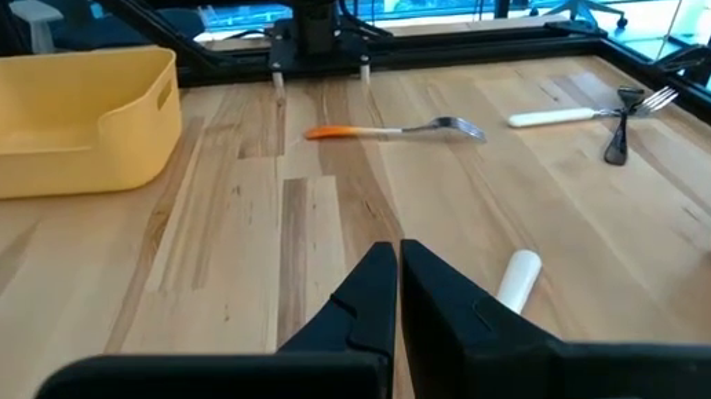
**Question:** Say the depth of the spot at (652, 95).
a. 143.1 cm
b. 26.7 cm
c. 81.8 cm
d. 46.8 cm
**Answer:** d

**Question:** Say the depth of the spot at (540, 324).
a. 26.1 cm
b. 12.9 cm
**Answer:** a

**Question:** Say the depth of the spot at (598, 37).
a. 21.9 cm
b. 58.8 cm
c. 13.4 cm
d. 35.9 cm
**Answer:** b

**Question:** Say the depth of the spot at (386, 79).
a. 54.9 cm
b. 31.5 cm
**Answer:** a

